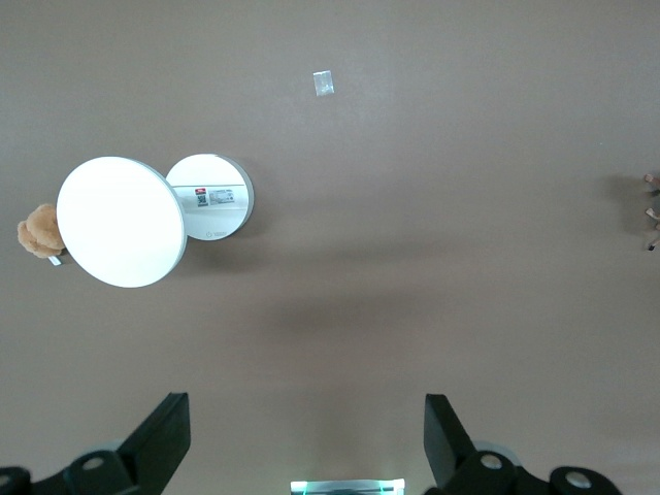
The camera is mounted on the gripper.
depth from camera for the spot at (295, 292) Looks like 61.0 centimeters.
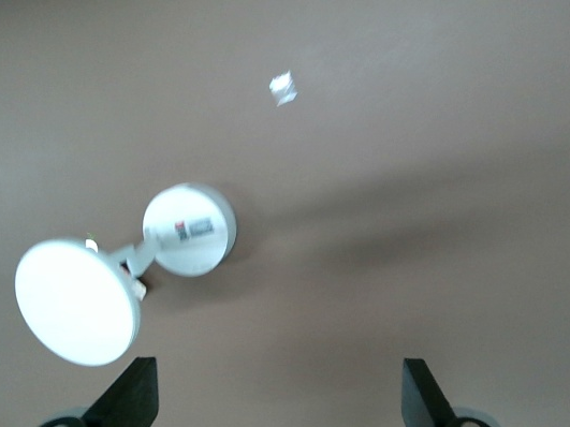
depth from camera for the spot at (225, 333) Looks like 61.9 centimeters.
